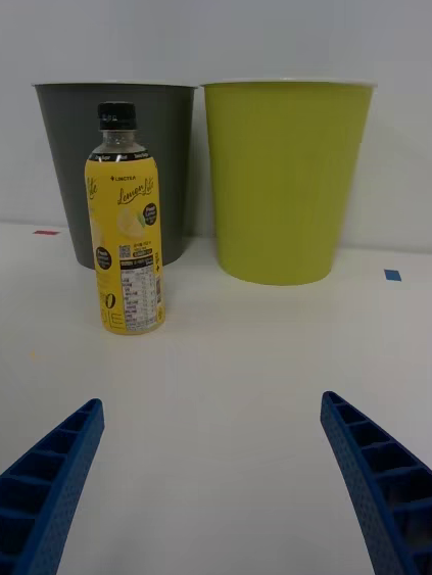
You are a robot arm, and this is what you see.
depth at the gray bin at (172, 157) (inches)	19
d(point (1, 384), the gray bin at (172, 157)) (inches)	13
the yellow-labelled plastic bottle at (126, 231) z distance from camera (inches)	13
point (1, 384) or the light green bin at (285, 183) farther away	light green bin at (285, 183)
